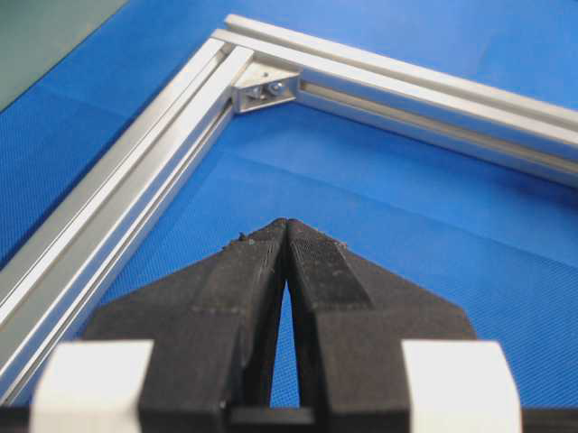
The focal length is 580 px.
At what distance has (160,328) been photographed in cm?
7.1

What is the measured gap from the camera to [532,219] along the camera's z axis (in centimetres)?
29.9

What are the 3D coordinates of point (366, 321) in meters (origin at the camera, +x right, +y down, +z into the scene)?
(0.011, 0.014, 0.072)

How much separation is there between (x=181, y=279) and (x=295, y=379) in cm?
15.4

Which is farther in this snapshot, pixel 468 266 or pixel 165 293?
pixel 468 266

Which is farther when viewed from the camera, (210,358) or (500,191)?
(500,191)

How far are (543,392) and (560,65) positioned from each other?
0.249m

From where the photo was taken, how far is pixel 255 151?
1.053ft

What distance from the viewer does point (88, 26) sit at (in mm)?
390

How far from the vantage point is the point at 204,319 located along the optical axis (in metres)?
0.073

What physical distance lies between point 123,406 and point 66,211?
8.40 inches

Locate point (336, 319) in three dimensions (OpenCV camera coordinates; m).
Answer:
(0.007, 0.013, 0.072)

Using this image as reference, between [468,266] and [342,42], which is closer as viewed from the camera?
[468,266]

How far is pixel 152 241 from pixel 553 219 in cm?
20.6

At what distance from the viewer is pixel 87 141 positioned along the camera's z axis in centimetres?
31.9

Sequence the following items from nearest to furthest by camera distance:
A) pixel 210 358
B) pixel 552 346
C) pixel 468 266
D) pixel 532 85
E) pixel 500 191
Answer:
pixel 210 358, pixel 552 346, pixel 468 266, pixel 500 191, pixel 532 85

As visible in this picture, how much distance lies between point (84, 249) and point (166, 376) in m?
0.194

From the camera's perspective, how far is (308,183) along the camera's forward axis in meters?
0.307

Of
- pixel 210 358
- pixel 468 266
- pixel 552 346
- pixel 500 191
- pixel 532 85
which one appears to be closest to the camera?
pixel 210 358

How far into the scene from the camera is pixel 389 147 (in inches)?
12.92

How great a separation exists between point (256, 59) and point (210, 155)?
7.4 cm

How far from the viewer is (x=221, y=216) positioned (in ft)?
0.946

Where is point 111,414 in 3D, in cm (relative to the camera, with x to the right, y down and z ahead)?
(-1.8, 2.1, 6.0)
